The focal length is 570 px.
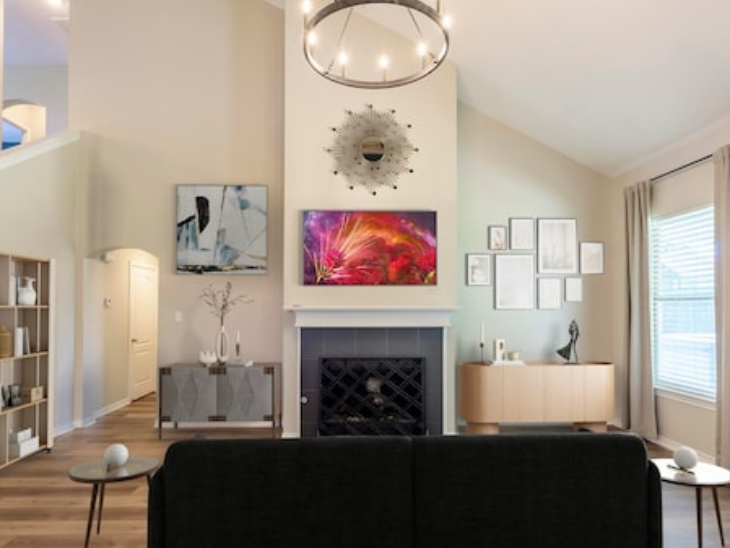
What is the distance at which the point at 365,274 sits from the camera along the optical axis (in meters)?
5.63

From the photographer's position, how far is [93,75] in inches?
247

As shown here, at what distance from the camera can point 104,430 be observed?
5.89 m

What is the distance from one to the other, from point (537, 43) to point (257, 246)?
3354 mm

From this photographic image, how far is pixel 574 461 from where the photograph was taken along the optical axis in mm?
2242

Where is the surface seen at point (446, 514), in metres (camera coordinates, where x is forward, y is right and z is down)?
(2.22, 0.33, 0.96)

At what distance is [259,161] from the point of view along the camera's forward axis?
20.6 ft

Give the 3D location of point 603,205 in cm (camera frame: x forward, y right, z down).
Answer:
(625, 266, -76)

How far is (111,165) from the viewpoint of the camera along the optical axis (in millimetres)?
6222

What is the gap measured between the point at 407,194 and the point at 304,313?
1.57 metres

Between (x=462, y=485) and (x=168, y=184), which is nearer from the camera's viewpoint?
(x=462, y=485)

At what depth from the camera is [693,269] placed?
4.75m

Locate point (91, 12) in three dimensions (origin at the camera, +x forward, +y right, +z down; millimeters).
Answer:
(6295, -2922, -2801)

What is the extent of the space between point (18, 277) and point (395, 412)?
354 centimetres

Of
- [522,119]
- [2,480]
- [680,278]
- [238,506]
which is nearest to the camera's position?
[238,506]

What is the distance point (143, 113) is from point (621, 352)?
18.6 feet

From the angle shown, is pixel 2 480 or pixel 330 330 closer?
pixel 2 480

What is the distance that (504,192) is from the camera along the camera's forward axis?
6.22 meters

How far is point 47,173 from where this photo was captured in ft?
18.3

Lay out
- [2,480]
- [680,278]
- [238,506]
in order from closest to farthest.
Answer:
[238,506] < [2,480] < [680,278]

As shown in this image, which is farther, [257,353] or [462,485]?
[257,353]

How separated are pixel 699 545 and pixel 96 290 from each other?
611 centimetres

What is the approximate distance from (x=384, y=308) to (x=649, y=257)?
2.59 m
